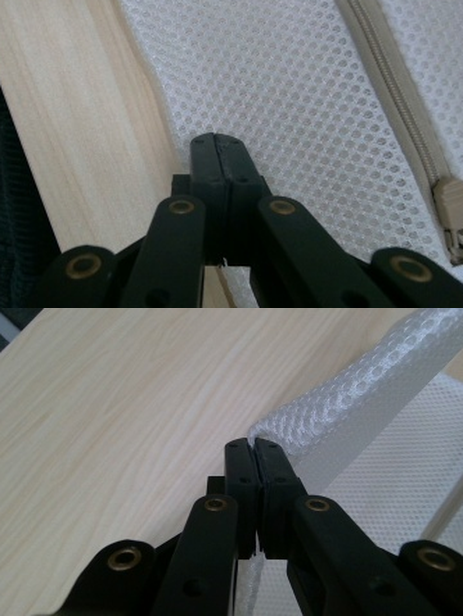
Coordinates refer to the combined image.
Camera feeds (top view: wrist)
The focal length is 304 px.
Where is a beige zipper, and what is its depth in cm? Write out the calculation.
Pixel: (381, 71)
Endpoints: (388, 121), (424, 105)
Size in pixels = √((424 - 388)² + (121 - 105)²) = 39 px
Physical size ≈ 1.4 cm
Depth = focal length · physical size / size in pixels = 304 · 1.4 / 39 = 10.9 cm
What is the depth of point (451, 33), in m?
0.109
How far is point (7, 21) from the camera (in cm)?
12.3
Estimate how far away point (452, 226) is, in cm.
9.5
